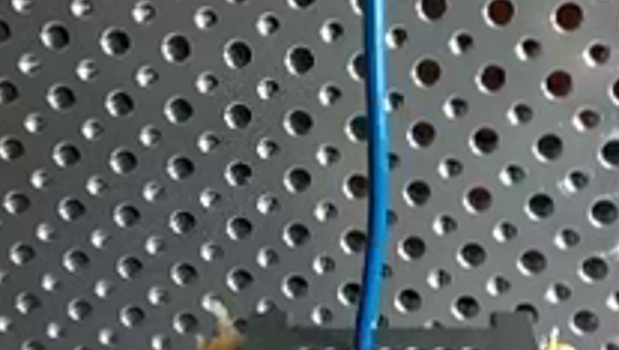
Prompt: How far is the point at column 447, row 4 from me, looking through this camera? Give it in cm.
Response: 27.1

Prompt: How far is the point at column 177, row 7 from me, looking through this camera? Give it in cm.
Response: 29.0

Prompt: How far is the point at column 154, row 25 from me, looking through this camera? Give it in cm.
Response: 29.4

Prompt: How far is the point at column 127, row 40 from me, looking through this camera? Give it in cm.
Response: 30.4

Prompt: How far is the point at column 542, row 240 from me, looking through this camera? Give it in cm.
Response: 28.9

